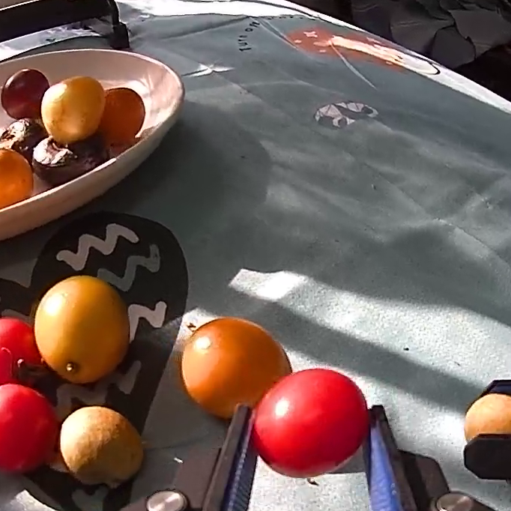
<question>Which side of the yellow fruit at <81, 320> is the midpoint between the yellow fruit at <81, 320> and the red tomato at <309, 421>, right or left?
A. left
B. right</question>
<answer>B</answer>
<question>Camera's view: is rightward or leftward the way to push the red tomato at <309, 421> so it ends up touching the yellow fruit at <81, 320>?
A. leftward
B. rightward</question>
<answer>A</answer>
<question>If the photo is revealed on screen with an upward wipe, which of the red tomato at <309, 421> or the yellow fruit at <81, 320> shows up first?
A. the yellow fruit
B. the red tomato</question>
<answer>B</answer>
